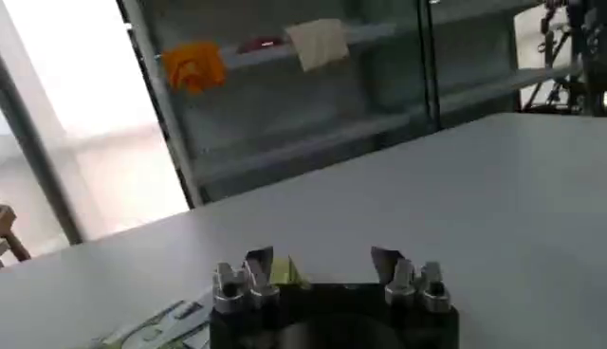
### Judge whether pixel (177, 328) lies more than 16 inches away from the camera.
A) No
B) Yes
A

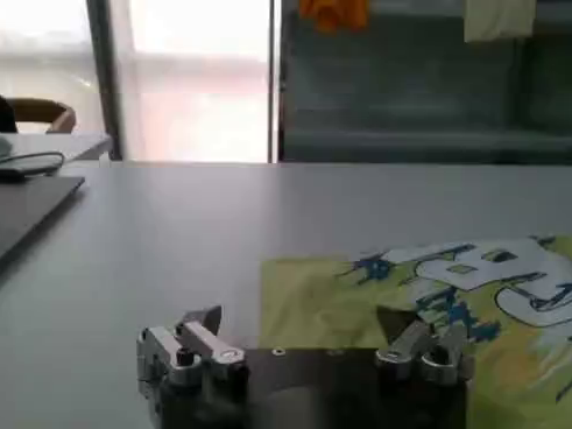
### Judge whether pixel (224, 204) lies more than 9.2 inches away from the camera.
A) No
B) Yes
B

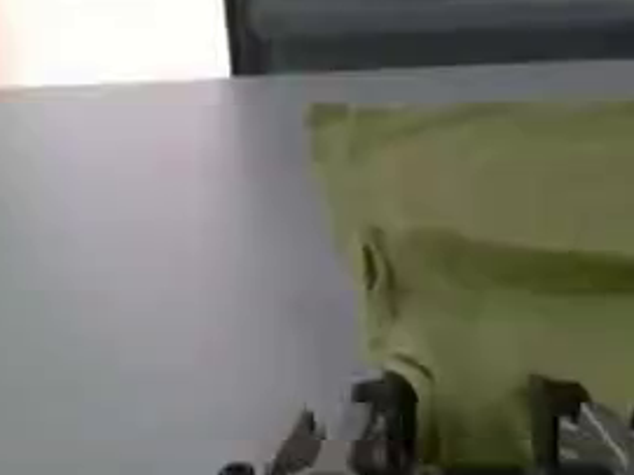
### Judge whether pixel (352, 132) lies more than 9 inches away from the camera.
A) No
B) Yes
B

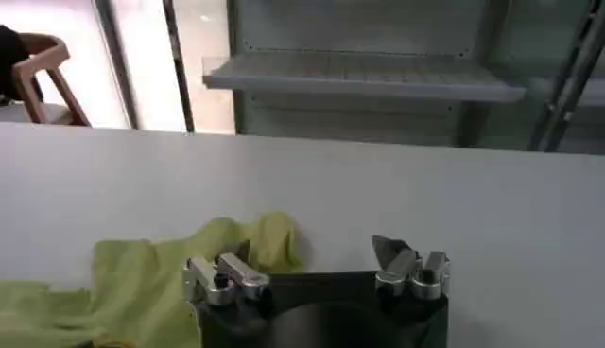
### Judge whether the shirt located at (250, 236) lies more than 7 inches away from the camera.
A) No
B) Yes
B

